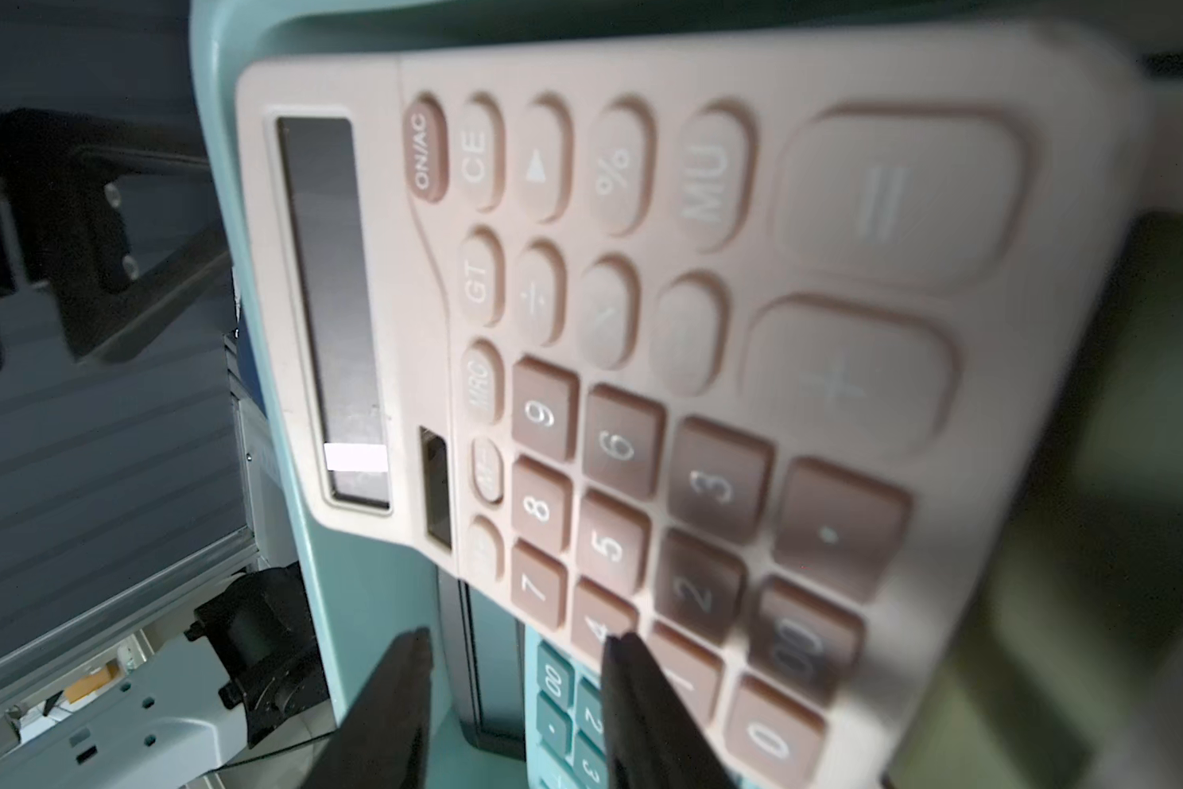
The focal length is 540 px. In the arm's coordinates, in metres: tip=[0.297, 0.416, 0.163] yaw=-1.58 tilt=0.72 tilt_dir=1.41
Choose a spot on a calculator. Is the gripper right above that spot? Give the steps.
Calculator: at (680, 297)
Spot straight below the gripper: (584, 599)
Offset right in the picture ≈ 0.012 m
Offset up in the picture ≈ 0.060 m
Picture right, in the arm's axes = (cos(yaw), sin(yaw)) = (cos(-1.58), sin(-1.58)) = (-0.009, -1.000)
Picture up, in the arm's axes = (-sin(yaw), cos(yaw)) = (1.000, -0.009)
Move = offset right × picture right + offset up × picture up = 0.012 × (-0.009, -1.000) + 0.060 × (1.000, -0.009) = (0.060, -0.013) m
Goal = tip + move = (0.297, 0.416) + (0.060, -0.013) = (0.357, 0.403) m
Length of the move = √(0.060² + (-0.013)²) = 0.061 m
Lined up (within 0.02 m)? 0.061 ≥ 0.02, so no
